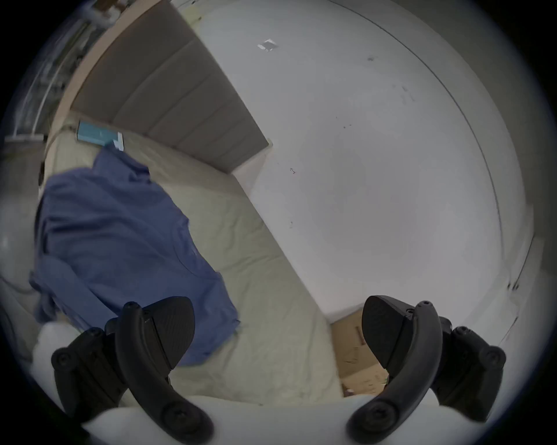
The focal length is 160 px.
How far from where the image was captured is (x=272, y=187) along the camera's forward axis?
1206mm

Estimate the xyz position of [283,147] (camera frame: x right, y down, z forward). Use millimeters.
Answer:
(36, -574, 1162)

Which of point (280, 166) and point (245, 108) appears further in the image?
point (280, 166)

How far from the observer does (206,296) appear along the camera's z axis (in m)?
0.33

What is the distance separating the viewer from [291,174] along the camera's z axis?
1.17m

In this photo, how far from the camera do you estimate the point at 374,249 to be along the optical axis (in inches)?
43.88

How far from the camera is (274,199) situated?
121.2 centimetres

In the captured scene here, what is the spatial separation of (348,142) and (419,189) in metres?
0.70

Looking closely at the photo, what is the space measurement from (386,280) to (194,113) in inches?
63.16

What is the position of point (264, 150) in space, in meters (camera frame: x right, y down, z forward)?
(-0.105, -0.523, 1.109)

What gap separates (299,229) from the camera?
3.944 ft

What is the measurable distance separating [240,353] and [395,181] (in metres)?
1.38

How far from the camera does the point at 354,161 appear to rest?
3.549ft

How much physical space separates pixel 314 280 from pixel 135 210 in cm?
121.5

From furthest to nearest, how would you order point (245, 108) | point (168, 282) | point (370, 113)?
point (370, 113) > point (245, 108) > point (168, 282)

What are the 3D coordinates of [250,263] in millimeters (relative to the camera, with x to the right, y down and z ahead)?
(-111, 161, 636)

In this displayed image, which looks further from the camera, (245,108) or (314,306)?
(314,306)

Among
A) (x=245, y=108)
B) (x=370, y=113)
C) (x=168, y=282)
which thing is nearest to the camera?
(x=168, y=282)

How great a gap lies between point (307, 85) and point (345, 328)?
2034mm

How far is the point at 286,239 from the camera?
1.23 metres

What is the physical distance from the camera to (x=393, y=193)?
1.05 meters

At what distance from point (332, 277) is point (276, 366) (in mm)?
928

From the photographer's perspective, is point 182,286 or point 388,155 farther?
point 388,155
